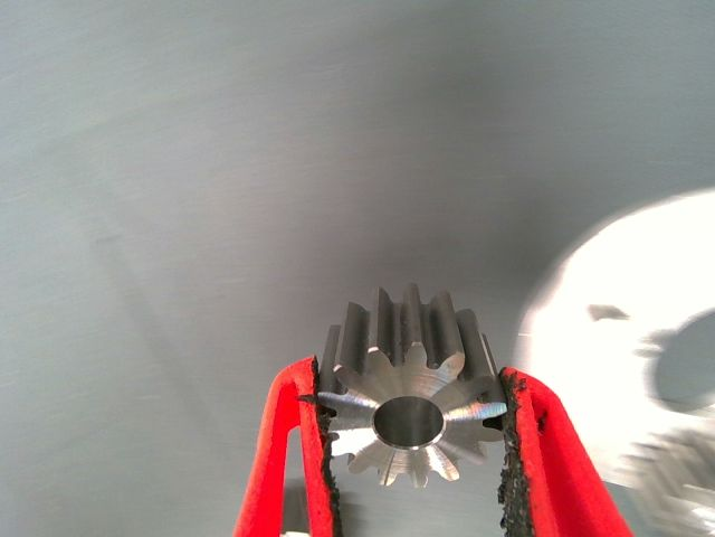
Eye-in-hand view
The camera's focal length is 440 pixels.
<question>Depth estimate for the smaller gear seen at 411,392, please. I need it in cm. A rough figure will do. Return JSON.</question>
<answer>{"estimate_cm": 8}</answer>
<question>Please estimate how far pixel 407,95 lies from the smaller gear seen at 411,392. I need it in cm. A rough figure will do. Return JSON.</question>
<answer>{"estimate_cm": 10}</answer>
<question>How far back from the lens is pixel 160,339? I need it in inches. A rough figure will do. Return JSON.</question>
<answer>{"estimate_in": 8}</answer>
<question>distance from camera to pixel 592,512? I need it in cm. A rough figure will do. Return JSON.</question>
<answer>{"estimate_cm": 7}</answer>
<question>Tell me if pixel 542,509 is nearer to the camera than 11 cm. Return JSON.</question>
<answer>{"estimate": true}</answer>
